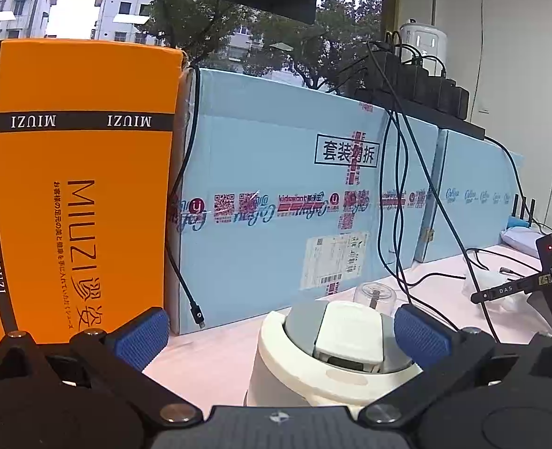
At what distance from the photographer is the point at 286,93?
374 mm

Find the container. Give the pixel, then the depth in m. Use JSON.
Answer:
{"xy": [326, 366], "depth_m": 0.119}

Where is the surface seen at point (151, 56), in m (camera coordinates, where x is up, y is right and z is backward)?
(0.133, -0.099, -0.244)

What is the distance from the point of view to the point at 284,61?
356.5cm

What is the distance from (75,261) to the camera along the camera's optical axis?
0.27 meters

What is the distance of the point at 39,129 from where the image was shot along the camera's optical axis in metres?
0.21

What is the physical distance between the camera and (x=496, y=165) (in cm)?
78.4

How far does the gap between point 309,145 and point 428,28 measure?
221.0 centimetres

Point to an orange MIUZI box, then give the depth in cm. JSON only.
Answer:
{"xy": [55, 183], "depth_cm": 23.6}

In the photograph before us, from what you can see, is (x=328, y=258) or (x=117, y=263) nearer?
(x=117, y=263)

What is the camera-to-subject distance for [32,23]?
7.867 ft

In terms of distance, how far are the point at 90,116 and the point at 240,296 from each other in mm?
266

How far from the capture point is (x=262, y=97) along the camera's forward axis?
0.36 meters

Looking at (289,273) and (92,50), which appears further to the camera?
(289,273)

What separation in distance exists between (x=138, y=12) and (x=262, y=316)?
3.80 m

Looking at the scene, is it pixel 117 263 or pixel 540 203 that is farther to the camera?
pixel 540 203

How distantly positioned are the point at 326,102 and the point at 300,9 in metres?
3.96

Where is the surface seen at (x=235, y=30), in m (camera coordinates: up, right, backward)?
(2.118, -0.447, -3.402)

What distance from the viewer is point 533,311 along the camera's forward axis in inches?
19.63
